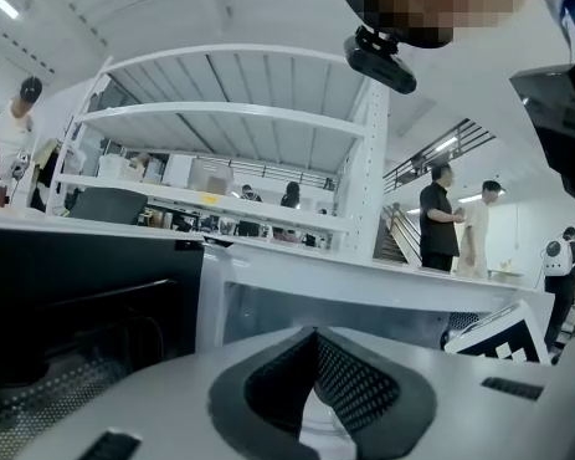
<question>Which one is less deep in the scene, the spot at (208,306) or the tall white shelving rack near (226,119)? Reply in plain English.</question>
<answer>Of the spot at (208,306) and the tall white shelving rack near (226,119), the one in front from the camera's view is the spot at (208,306).</answer>
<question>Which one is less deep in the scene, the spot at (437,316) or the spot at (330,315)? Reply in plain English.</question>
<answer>Of the spot at (437,316) and the spot at (330,315), the one in front from the camera's view is the spot at (437,316).</answer>
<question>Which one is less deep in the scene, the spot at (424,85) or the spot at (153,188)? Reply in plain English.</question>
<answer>Of the spot at (424,85) and the spot at (153,188), the one in front from the camera's view is the spot at (153,188).</answer>
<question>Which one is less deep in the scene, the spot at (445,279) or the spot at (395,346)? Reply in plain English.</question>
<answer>Of the spot at (445,279) and the spot at (395,346), the one in front from the camera's view is the spot at (395,346).</answer>
